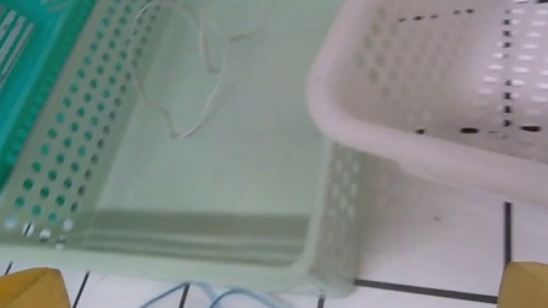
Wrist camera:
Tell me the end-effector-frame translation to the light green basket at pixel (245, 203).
0.8 in left / 5.5 in down / 8.4 in forward
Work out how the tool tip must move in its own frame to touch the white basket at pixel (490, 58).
5.5 in right / 1.4 in down / 9.1 in forward
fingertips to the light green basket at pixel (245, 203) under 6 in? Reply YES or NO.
NO
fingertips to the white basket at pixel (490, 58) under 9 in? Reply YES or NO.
NO
